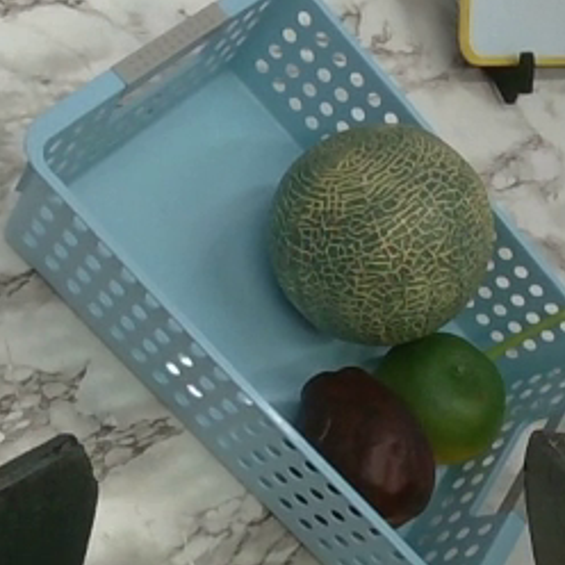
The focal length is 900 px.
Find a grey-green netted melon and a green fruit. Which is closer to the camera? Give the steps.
Grey-green netted melon: pixel (379, 213), depth ~ 43.0 cm
Green fruit: pixel (445, 379), depth ~ 48.9 cm
Depths: 43.0 < 48.9
Closer to the camera: grey-green netted melon
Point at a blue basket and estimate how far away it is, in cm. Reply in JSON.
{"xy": [156, 167], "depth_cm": 49.6}
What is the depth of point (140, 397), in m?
0.45
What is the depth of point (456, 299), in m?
0.46
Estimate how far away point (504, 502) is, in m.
0.47
